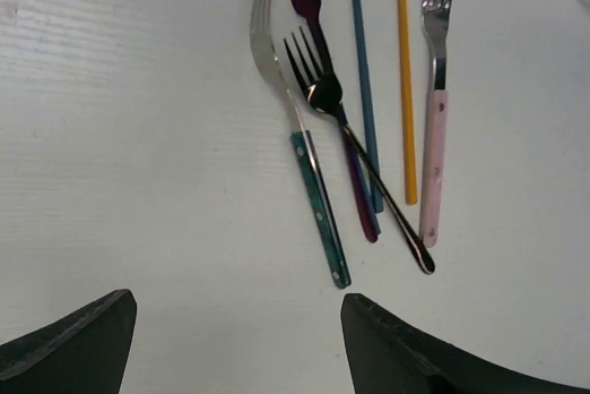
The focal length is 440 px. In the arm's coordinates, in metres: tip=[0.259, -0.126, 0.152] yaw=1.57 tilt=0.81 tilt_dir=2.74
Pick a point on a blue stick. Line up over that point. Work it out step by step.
Blue stick: at (366, 95)
Spot straight below the gripper: (165, 247)
Offset right in the picture ≈ 0.138 m
Offset up in the picture ≈ 0.098 m
Picture right, in the arm's axes = (cos(yaw), sin(yaw)) = (cos(1.57), sin(1.57)) = (0.001, 1.000)
Picture up, in the arm's axes = (-sin(yaw), cos(yaw)) = (-1.000, 0.001)
Move = offset right * picture right + offset up * picture up = 0.138 * (0.001, 1.000) + 0.098 * (-1.000, 0.001) = (-0.098, 0.138) m
Goal = tip + move = (0.259, -0.126) + (-0.098, 0.138) = (0.161, 0.012) m
Length of the move = sqrt((-0.098)^2 + 0.138^2) = 0.169 m
Lined up before moving (within 0.02 m)? 0.169 >= 0.02, so no
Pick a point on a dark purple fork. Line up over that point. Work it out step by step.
Dark purple fork: at (303, 6)
Spot straight below the gripper: (165, 247)
Offset right in the picture ≈ 0.088 m
Offset up in the picture ≈ 0.148 m
Picture right, in the arm's axes = (cos(yaw), sin(yaw)) = (cos(1.57), sin(1.57)) = (0.001, 1.000)
Picture up, in the arm's axes = (-sin(yaw), cos(yaw)) = (-1.000, 0.001)
Move = offset right * picture right + offset up * picture up = 0.088 * (0.001, 1.000) + 0.148 * (-1.000, 0.001) = (-0.148, 0.088) m
Goal = tip + move = (0.259, -0.126) + (-0.148, 0.088) = (0.111, -0.038) m
Length of the move = sqrt((-0.148)^2 + 0.088^2) = 0.172 m
Lined up before moving (within 0.02 m)? 0.172 >= 0.02, so no
